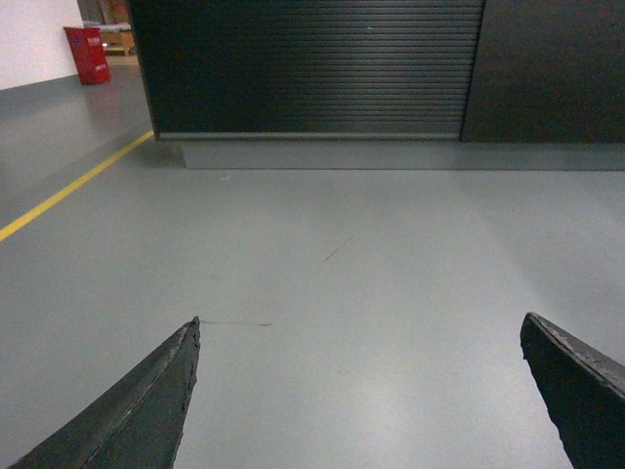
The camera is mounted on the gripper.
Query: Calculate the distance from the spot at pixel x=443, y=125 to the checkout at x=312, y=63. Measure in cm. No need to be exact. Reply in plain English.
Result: roughly 60 centimeters
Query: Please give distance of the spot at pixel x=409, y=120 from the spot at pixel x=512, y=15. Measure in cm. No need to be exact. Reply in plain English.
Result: About 50 centimeters.
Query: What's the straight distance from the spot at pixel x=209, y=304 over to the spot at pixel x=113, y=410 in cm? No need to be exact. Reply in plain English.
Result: Close to 100 centimeters.
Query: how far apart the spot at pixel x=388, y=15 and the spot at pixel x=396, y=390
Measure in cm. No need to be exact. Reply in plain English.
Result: Looks like 133 centimeters.
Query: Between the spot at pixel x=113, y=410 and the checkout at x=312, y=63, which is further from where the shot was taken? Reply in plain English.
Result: It's the checkout at x=312, y=63.
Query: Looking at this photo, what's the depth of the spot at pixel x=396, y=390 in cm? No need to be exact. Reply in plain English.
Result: About 79 centimeters.
